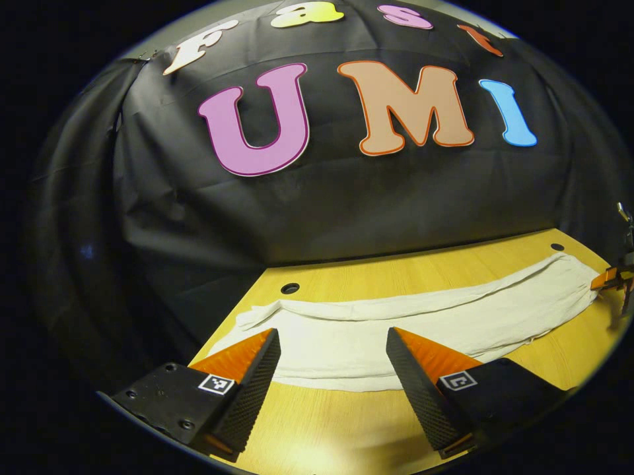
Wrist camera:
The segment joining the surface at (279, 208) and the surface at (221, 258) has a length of 27.7 cm.
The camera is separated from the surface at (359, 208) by 51.1 cm.
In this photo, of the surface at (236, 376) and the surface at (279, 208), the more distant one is the surface at (279, 208).
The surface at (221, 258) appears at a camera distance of 62.3 cm.
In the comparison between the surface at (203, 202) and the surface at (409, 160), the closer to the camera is the surface at (409, 160).
